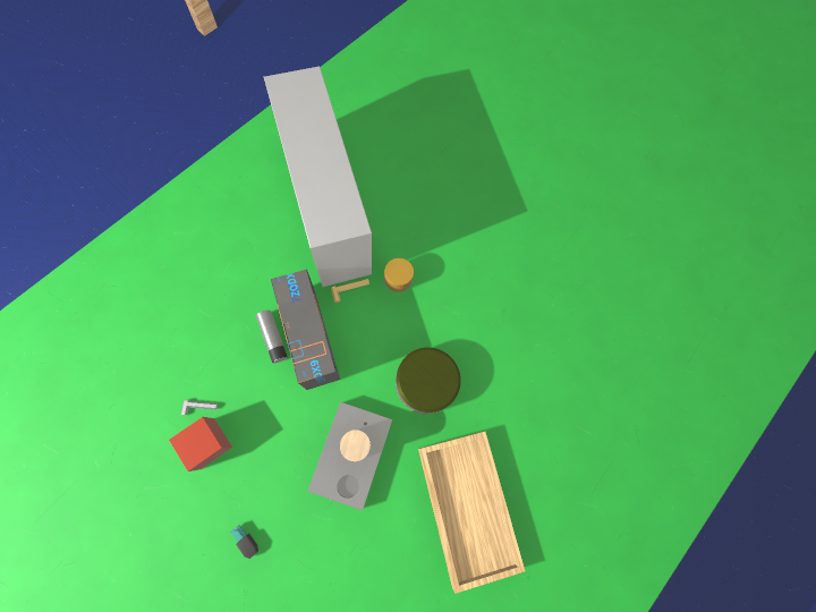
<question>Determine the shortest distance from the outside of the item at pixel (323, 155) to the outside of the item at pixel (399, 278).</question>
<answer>about 0.019m</answer>
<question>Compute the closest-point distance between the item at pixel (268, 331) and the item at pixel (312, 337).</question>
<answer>about 0.012m</answer>
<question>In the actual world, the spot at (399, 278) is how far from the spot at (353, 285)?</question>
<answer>about 0.069m</answer>
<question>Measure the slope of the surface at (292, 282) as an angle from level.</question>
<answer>about 0°</answer>
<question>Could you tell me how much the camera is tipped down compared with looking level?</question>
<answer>about 73°</answer>
